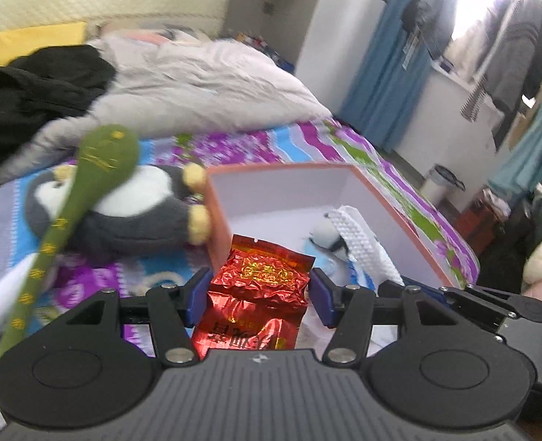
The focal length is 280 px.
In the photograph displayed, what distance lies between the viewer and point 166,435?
36 millimetres

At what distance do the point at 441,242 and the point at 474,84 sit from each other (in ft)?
4.121

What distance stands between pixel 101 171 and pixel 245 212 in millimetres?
274

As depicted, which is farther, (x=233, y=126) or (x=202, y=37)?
(x=202, y=37)

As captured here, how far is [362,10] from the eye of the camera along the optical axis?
62.65 inches

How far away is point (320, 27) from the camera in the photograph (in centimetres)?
156.5

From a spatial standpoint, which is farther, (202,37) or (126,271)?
(202,37)

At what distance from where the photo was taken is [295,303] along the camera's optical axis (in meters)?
0.140

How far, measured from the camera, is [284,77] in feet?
3.488

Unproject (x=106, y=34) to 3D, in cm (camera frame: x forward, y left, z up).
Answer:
(112.3, 96.6, 108.8)

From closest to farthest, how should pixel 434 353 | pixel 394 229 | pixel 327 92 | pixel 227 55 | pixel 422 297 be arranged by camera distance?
pixel 434 353
pixel 422 297
pixel 394 229
pixel 227 55
pixel 327 92

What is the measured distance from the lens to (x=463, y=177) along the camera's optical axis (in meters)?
1.832

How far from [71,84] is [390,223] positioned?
2.566 feet

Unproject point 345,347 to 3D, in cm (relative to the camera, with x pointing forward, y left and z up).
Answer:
(6.5, -2.0, -3.4)

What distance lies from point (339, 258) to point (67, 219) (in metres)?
0.455

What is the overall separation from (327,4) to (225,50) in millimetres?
1010

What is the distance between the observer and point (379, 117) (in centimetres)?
211.4

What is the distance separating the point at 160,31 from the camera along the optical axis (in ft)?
3.548

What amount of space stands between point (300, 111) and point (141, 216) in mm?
693

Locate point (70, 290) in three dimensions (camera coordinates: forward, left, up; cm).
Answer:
(31.4, 29.2, -10.7)

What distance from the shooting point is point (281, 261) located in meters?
0.160

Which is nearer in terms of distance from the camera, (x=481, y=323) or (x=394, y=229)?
(x=481, y=323)

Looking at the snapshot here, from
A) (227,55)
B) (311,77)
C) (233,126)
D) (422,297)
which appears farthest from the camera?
(311,77)
